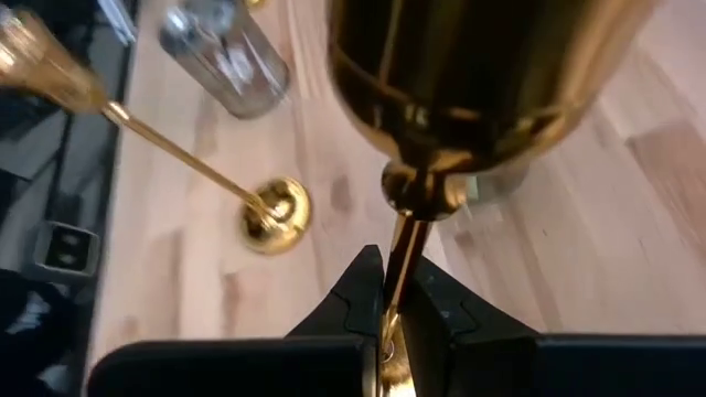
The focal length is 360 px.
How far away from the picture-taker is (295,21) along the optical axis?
391mm

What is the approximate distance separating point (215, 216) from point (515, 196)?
0.823ft

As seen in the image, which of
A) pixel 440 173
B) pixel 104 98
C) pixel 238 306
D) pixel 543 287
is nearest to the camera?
pixel 440 173

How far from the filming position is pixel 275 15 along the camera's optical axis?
1.335ft

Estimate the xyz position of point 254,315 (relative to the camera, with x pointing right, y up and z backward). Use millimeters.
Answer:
(-83, -89, -275)

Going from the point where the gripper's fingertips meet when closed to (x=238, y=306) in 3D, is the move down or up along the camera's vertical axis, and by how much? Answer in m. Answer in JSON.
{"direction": "down", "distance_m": 0.065}

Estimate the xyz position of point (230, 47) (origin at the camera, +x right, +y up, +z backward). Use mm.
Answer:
(-103, 120, -278)

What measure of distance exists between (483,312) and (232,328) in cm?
25.7

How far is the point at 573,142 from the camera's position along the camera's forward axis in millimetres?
245

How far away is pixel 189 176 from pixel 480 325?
0.351m

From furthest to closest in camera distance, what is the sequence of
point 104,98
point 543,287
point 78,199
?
point 78,199 → point 543,287 → point 104,98

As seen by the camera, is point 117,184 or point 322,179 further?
point 117,184

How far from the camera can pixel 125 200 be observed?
0.370 meters

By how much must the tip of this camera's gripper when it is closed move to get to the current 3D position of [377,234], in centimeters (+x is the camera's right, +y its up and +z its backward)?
(0.2, -0.7, -15.8)

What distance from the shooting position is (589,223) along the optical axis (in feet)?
0.733

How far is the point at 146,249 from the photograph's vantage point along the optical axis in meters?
0.335

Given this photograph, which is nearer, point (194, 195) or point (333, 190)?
point (333, 190)

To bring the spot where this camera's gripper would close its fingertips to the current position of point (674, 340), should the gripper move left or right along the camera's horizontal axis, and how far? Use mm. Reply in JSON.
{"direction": "right", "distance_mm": 21}

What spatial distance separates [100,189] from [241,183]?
17.9cm

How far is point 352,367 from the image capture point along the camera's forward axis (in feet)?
0.114

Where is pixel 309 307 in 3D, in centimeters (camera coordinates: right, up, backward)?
(-3.8, -7.9, -26.4)

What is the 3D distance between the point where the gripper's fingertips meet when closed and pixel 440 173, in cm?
5.3

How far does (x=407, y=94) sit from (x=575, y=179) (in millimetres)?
227

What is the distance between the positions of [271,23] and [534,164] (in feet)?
1.060

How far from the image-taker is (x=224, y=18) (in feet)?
0.923

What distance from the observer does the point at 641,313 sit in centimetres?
19.8

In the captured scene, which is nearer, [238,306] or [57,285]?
[238,306]
